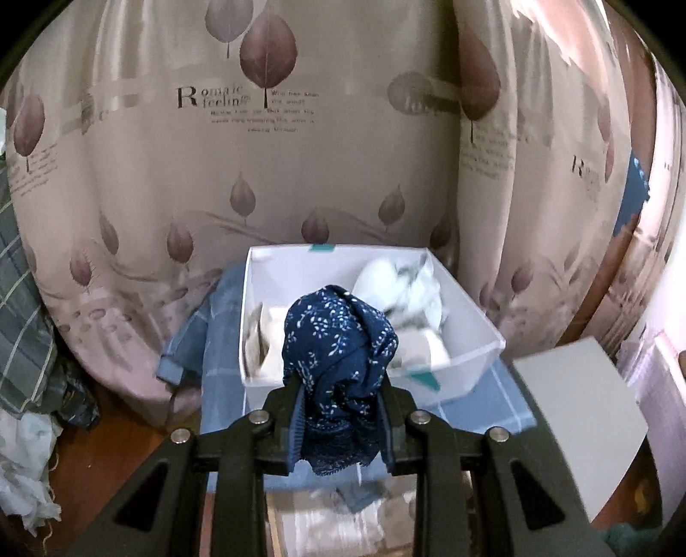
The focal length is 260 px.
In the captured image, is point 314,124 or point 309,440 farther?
point 314,124

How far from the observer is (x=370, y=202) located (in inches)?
19.49

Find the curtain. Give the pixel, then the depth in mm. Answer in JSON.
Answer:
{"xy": [172, 172], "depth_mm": 369}

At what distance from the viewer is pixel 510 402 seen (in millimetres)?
321

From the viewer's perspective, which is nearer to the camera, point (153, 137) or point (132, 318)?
point (153, 137)

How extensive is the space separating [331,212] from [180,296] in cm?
37.3

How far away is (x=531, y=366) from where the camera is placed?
44.0cm

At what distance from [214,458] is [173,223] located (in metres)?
0.500

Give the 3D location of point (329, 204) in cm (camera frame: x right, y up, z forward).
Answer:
(-1.9, 17.4, 49.0)

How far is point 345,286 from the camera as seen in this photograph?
17.33 inches

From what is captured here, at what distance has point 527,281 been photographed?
50.0 centimetres

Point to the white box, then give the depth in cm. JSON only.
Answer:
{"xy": [467, 309], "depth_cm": 33.3}

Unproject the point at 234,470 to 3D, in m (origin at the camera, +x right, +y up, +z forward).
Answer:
(-0.027, -0.045, 0.052)

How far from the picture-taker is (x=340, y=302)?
10.9cm

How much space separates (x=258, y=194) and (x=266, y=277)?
0.179 meters

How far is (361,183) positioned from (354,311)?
1.375ft

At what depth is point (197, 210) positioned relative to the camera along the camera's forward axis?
1.461 ft

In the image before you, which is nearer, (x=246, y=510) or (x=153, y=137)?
(x=246, y=510)

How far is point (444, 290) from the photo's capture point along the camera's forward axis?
382 mm
